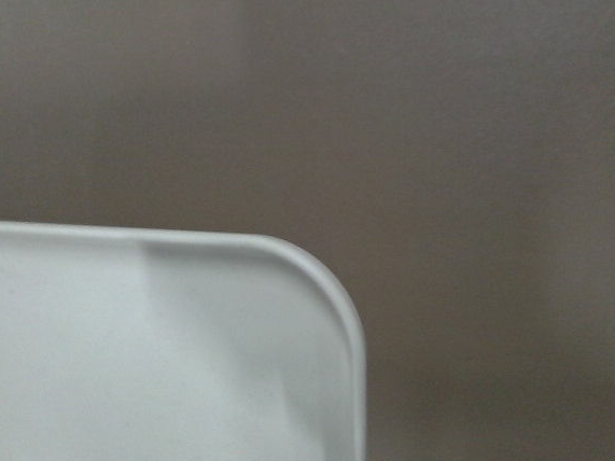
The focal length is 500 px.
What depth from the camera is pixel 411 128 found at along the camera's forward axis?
251 millimetres

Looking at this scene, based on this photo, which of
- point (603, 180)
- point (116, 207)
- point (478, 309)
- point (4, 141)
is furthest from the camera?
point (4, 141)

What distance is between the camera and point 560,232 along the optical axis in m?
0.236

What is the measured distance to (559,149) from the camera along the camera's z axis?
0.759 feet

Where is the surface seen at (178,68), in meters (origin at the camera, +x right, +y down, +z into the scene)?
(-0.074, -0.093, 0.286)

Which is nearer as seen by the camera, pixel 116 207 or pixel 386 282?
pixel 386 282

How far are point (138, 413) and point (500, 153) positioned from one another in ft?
0.665

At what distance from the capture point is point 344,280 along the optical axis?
272 millimetres

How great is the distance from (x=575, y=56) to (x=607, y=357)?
0.468 ft

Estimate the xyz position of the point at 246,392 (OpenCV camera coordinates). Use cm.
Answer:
(-2.4, 6.4, 19.7)

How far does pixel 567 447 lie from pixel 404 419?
0.266 feet

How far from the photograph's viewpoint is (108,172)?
31.0 cm

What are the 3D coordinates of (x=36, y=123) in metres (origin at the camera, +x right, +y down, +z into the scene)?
(-0.175, -0.069, 0.323)

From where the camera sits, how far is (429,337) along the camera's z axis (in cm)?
26.2

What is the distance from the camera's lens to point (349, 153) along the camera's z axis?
262mm

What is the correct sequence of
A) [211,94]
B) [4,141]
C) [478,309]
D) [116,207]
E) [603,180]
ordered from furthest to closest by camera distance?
[4,141], [116,207], [211,94], [478,309], [603,180]

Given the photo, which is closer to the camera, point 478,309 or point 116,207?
point 478,309

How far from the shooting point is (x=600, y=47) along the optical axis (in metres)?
0.221

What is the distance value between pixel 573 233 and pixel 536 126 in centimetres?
5.4

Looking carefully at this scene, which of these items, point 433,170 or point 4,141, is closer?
point 433,170

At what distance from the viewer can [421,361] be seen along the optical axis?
0.265 m

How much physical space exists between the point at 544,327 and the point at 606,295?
32mm

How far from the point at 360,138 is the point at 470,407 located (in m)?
0.152
